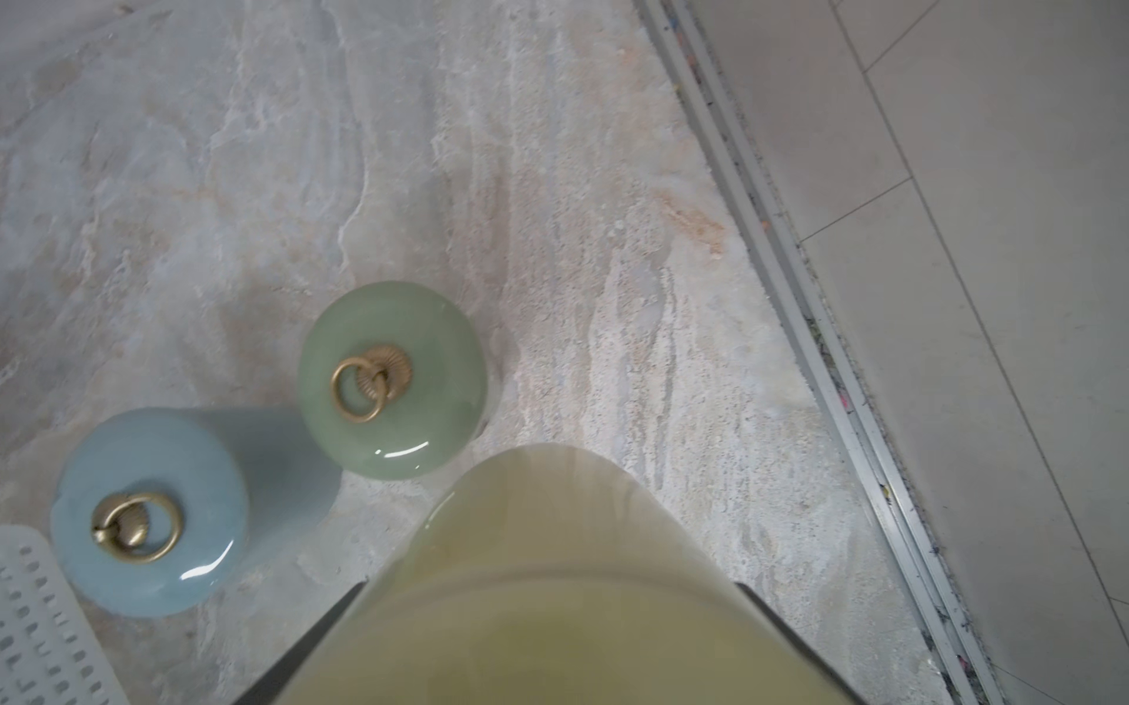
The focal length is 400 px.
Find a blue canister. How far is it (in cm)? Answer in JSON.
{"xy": [190, 490], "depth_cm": 15.8}
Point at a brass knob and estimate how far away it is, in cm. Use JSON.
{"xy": [119, 522], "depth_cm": 15.3}
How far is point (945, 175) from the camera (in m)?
0.210
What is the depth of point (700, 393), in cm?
25.9
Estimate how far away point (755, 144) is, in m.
0.291
